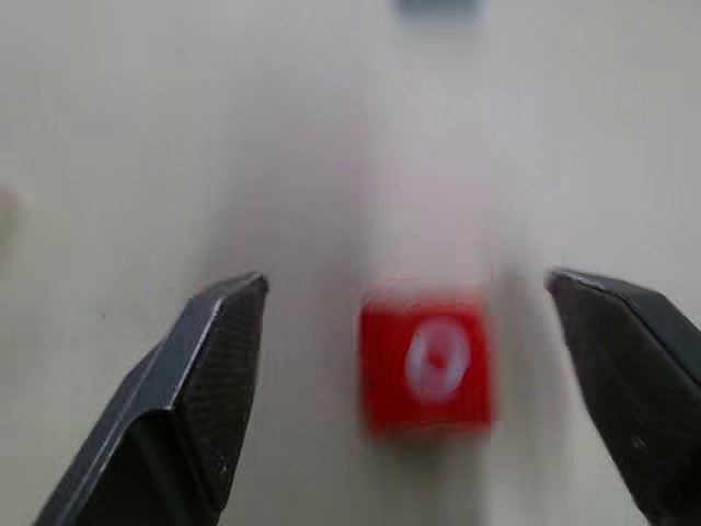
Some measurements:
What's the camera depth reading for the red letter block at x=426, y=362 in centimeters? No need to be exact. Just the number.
9
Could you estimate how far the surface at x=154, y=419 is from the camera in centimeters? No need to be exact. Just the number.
6
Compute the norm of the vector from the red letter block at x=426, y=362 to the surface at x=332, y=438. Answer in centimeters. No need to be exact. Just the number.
3
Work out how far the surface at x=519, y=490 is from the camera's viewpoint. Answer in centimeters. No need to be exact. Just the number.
10
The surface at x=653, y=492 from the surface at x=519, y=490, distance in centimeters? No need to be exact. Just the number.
4
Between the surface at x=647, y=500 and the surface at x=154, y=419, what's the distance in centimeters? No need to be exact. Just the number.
7
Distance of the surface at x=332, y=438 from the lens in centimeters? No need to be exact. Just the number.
10
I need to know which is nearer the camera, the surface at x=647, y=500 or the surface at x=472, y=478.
surface at x=647, y=500
